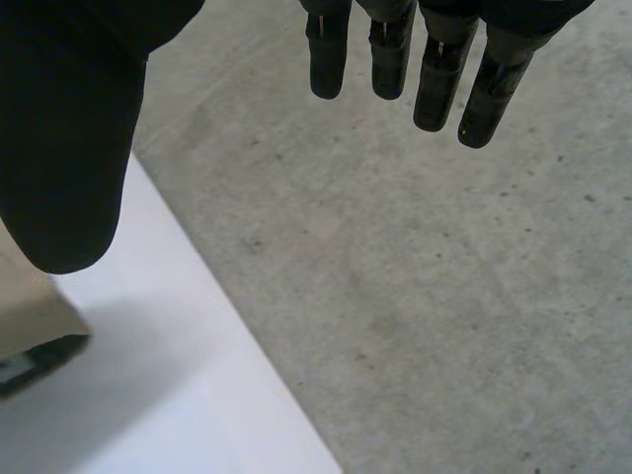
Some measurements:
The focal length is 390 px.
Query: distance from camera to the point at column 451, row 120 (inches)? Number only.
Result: 18.8
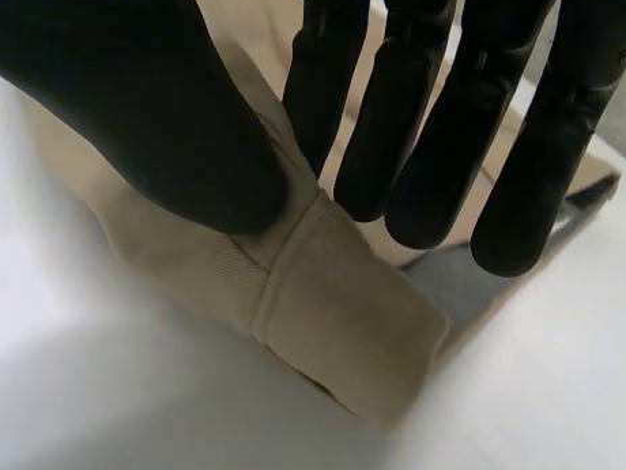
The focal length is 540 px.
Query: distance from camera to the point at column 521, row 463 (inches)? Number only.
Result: 6.9
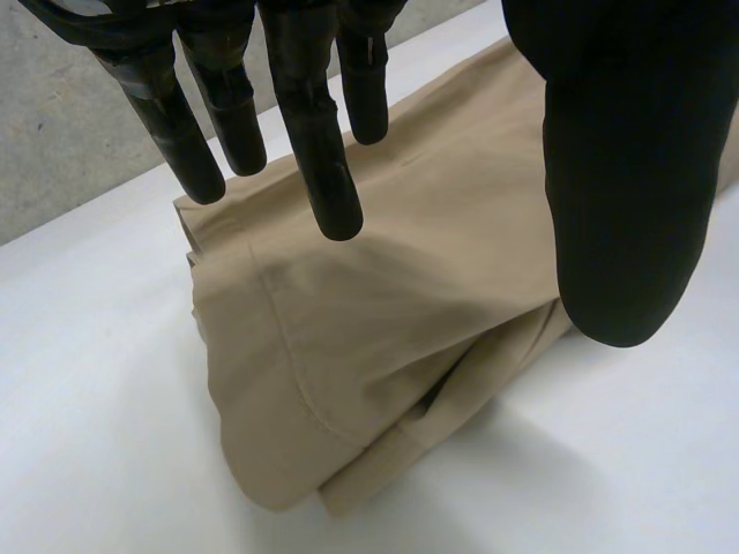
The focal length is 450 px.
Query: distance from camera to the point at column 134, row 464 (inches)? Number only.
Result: 7.8
